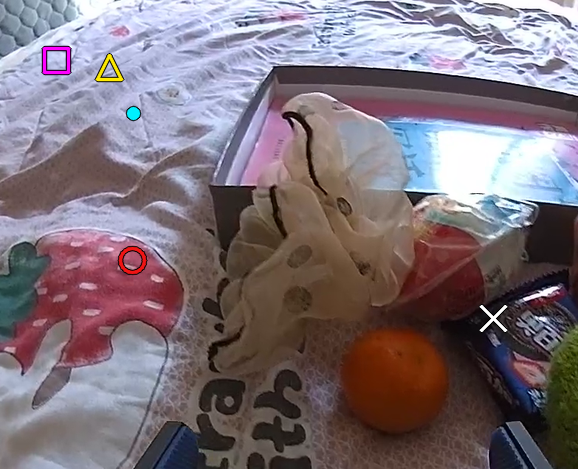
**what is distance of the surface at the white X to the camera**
roughly 16.9 cm

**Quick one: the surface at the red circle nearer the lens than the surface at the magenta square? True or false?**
true

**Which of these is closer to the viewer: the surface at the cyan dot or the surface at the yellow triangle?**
the surface at the cyan dot

